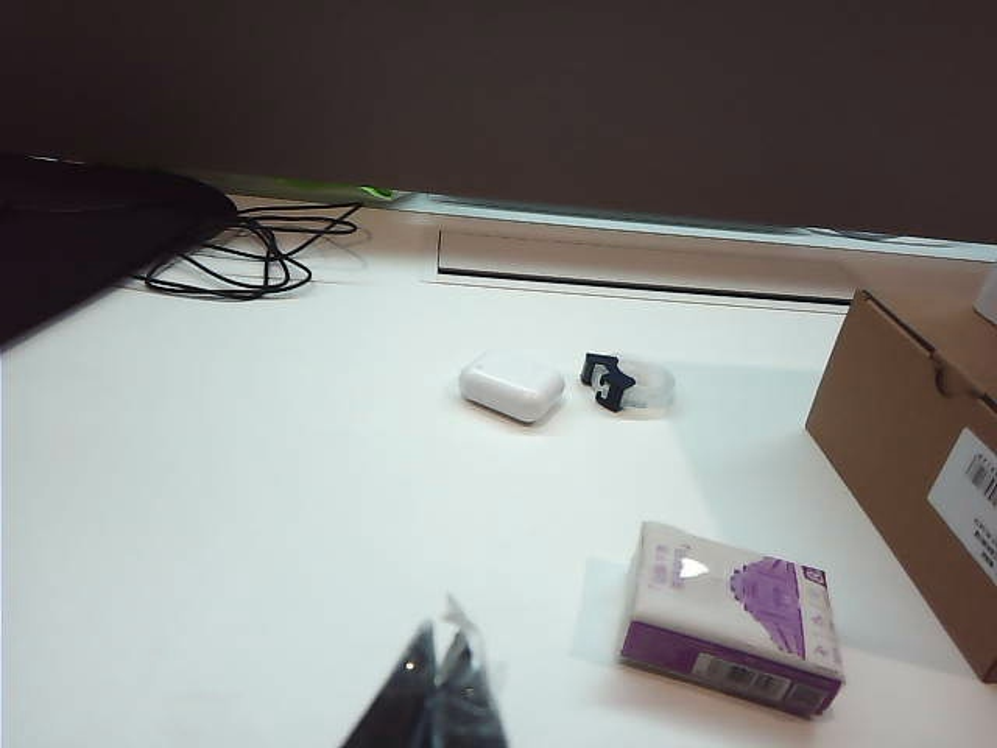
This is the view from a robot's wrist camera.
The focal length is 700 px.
For the small dark clip @ (608, 384) to switch to the other side of the gripper, must it move right or left in the camera's view?
(A) right
(B) left
(B) left
Should the gripper head right in the camera's view if it wants to get sideways closer to the small dark clip @ (608, 384)?
(A) yes
(B) no
(A) yes
